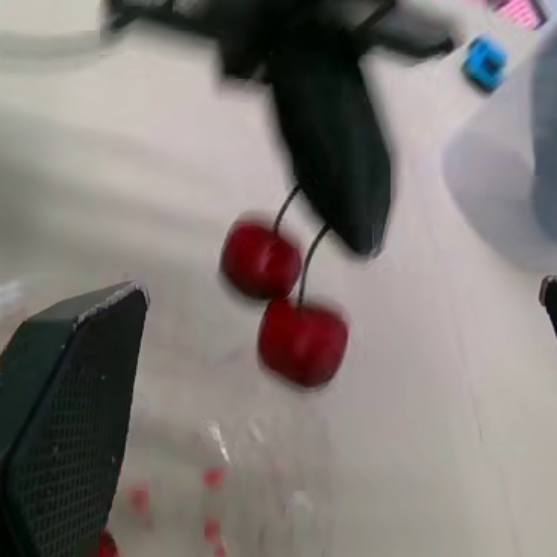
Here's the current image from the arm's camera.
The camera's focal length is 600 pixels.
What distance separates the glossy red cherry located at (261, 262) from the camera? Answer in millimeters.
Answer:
189 millimeters
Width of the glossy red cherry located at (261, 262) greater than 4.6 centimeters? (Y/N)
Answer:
N
